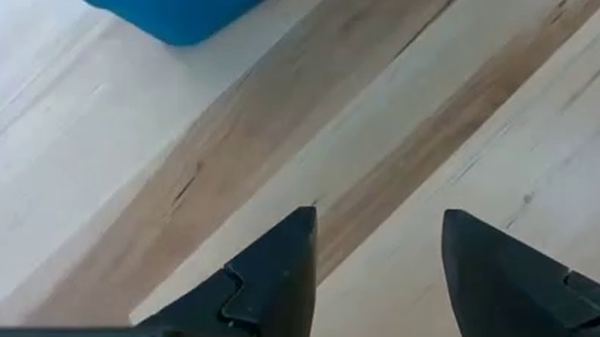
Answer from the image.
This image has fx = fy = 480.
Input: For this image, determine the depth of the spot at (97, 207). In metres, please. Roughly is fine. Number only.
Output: 0.21
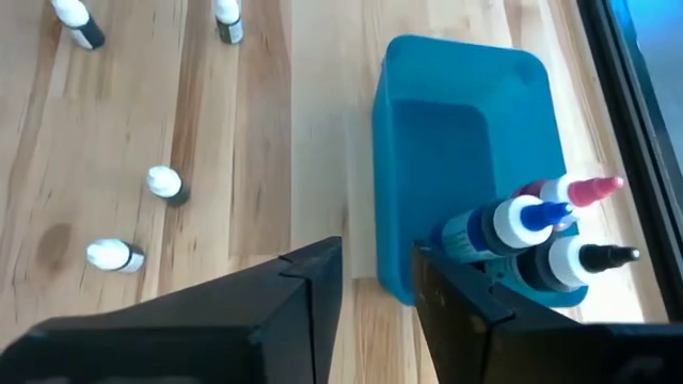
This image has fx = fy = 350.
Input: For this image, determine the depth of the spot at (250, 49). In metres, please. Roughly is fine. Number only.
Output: 0.29
